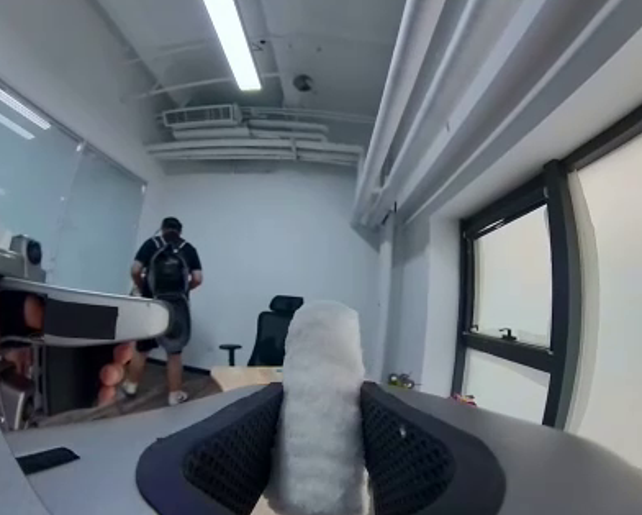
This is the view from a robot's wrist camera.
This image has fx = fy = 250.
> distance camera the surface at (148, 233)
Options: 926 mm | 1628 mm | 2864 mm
2864 mm
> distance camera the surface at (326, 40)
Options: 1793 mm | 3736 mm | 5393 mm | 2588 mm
1793 mm
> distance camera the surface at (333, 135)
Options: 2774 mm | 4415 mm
2774 mm
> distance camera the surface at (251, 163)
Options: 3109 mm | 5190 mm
3109 mm
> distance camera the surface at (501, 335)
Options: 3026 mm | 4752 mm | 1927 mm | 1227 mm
1227 mm
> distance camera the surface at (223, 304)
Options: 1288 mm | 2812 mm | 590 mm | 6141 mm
2812 mm
